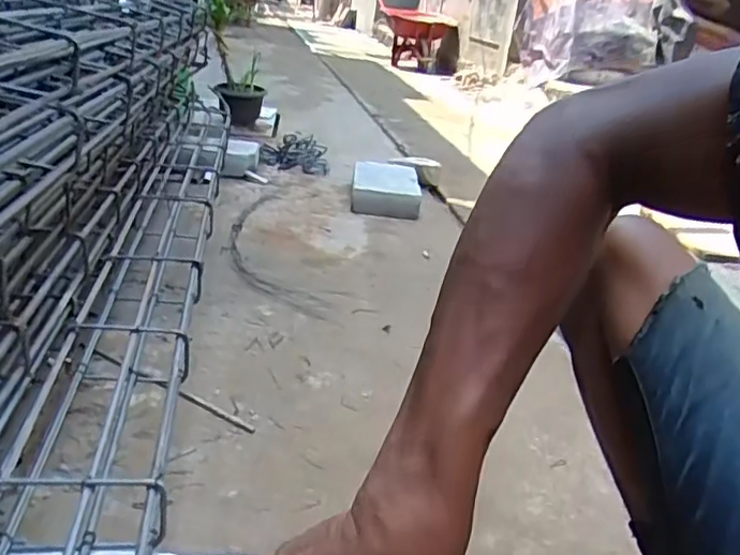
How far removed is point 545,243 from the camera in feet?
1.038

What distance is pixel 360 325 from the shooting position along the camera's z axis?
3.802 ft

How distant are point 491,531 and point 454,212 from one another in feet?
4.042

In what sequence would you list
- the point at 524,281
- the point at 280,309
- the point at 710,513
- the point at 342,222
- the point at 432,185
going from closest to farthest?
the point at 524,281, the point at 710,513, the point at 280,309, the point at 342,222, the point at 432,185

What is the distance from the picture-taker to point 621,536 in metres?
0.762

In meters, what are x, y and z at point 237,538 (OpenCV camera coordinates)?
(-0.143, 0.282, 0.691)

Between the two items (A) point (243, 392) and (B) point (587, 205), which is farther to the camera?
(A) point (243, 392)

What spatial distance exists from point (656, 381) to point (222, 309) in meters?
0.822

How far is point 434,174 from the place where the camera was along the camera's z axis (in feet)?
6.709

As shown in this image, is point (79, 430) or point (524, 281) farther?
point (79, 430)

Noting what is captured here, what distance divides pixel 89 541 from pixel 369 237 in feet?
3.620

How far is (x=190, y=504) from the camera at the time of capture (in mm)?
721

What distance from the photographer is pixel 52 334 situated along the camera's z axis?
0.726 metres

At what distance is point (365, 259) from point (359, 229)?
0.225 meters

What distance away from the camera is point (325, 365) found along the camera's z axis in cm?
101.7

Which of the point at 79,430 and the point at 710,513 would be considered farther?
the point at 79,430

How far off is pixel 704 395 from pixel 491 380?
262mm

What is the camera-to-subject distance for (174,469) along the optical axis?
760 millimetres

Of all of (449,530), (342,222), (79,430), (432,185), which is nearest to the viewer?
(449,530)

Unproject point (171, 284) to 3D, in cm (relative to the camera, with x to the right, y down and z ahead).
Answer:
(-37.3, 1.3, 119.8)

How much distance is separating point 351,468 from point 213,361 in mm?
317

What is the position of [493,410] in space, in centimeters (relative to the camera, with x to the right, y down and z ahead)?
(5.8, 6.3, 30.0)

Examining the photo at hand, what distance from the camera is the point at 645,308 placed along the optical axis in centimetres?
51.3
